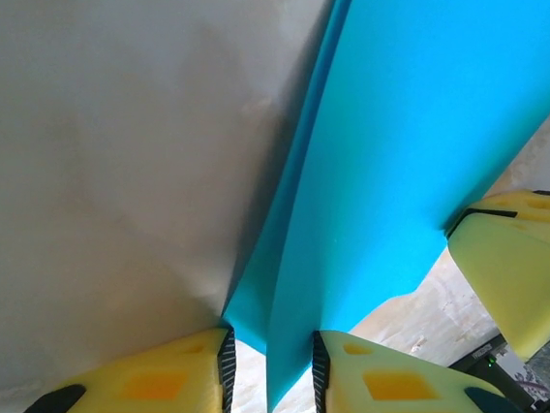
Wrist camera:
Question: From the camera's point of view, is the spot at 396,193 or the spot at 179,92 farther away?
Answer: The spot at 396,193.

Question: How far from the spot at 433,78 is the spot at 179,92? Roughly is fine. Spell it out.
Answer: Five centimetres.

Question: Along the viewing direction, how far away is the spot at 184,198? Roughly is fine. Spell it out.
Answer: Six centimetres.

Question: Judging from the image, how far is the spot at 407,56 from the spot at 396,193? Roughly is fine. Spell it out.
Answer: Four centimetres.

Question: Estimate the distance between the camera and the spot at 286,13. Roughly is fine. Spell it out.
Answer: Five centimetres.

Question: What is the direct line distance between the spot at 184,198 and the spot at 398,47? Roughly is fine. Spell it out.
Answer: Four centimetres.

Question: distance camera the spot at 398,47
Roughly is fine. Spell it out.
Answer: Six centimetres.

